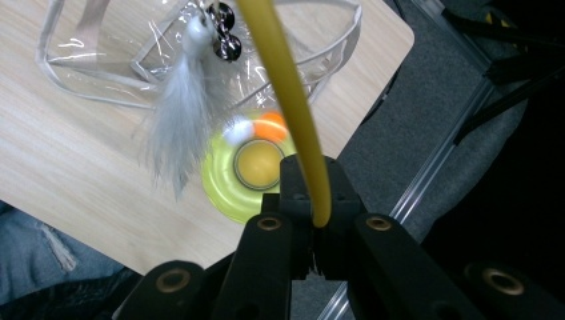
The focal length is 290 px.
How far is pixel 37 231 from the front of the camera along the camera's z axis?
438 mm

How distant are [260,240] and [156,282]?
23 mm

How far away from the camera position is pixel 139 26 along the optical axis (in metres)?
0.42

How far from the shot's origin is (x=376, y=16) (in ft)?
1.66

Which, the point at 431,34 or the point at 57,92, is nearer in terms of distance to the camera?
the point at 57,92

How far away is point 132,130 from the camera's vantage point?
429mm

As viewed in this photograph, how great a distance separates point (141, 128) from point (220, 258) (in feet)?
0.78

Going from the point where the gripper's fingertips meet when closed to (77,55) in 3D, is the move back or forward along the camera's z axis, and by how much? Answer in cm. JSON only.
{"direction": "forward", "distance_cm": 23.2}

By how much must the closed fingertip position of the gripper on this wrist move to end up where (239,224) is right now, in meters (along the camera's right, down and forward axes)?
(-0.078, 0.097, 0.364)

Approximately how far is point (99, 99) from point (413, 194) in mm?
1259

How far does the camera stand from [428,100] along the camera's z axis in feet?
4.21

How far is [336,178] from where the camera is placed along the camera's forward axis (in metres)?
0.10

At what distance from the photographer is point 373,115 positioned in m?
1.23

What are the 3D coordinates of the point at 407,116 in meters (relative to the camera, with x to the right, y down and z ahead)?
(0.553, -0.193, 1.267)

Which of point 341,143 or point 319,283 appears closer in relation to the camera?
point 341,143

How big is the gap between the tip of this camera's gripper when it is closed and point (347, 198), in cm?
3.1

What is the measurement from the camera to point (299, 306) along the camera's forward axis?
123.2cm

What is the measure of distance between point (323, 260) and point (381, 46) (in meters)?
0.52

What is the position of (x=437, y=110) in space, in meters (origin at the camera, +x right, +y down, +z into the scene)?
(0.705, -0.229, 1.297)

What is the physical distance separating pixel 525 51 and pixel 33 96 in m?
1.76

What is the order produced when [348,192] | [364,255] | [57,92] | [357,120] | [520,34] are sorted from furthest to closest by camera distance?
[520,34]
[357,120]
[57,92]
[348,192]
[364,255]

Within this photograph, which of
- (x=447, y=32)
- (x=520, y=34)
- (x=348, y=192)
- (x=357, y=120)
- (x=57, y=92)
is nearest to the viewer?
(x=348, y=192)

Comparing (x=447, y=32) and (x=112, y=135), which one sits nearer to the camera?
(x=112, y=135)

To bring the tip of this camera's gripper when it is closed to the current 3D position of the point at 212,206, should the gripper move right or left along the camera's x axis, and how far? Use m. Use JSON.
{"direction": "left", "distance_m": 0.119}

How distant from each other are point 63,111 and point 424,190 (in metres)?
1.33

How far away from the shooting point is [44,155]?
405mm

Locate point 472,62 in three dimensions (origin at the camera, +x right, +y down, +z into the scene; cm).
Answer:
(87.8, -45.4, 131.9)
